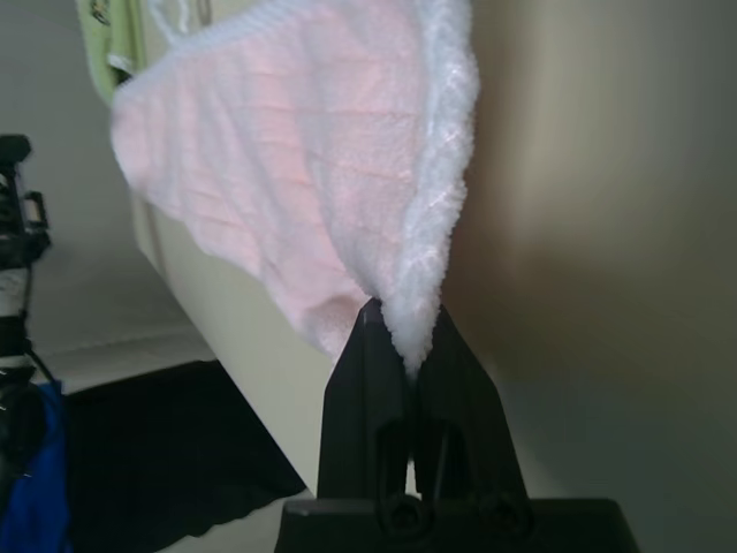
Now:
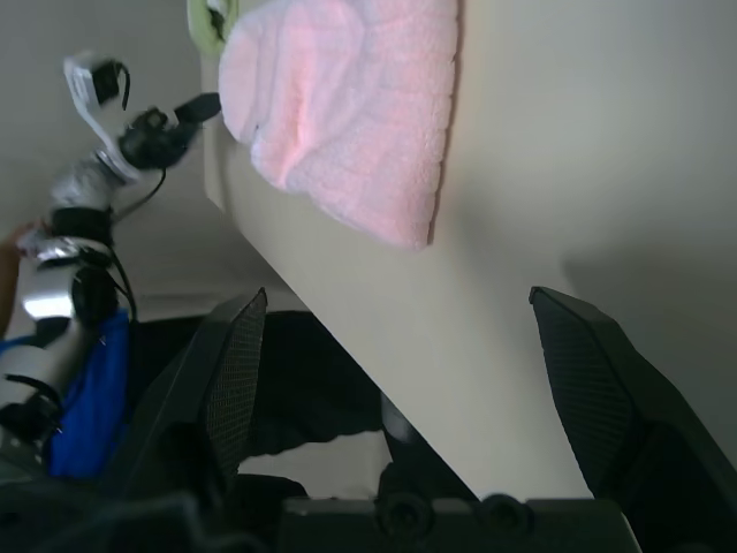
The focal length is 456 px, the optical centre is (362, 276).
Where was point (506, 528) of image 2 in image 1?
on the gripper
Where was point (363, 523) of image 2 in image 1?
on the gripper
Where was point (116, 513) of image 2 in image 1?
on the gripper
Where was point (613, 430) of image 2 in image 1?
on the gripper
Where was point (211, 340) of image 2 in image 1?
on the gripper
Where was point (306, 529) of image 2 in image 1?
on the gripper
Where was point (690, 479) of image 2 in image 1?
on the gripper
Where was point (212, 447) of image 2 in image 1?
on the gripper
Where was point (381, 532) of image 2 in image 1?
on the gripper
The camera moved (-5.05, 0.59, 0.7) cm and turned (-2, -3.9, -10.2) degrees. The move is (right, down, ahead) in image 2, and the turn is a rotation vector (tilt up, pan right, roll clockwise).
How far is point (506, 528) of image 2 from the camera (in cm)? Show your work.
Match in image 1: it moves with the camera, so can't triangulate
Estimated depth ≈ 6.3 cm
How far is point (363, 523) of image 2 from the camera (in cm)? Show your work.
Match in image 1: it moves with the camera, so can't triangulate
Estimated depth ≈ 6.2 cm
